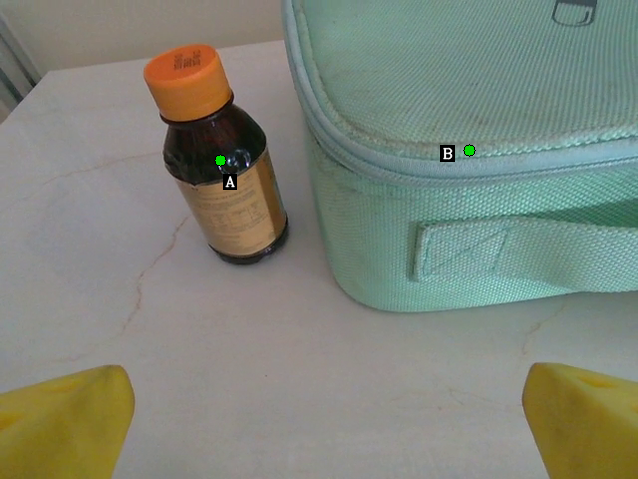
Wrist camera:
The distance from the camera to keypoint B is 11 cm.
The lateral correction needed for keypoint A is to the left.
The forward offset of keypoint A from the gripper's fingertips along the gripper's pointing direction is 9 cm.
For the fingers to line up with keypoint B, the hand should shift 4 cm right.
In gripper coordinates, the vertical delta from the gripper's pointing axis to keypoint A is 3 cm up.
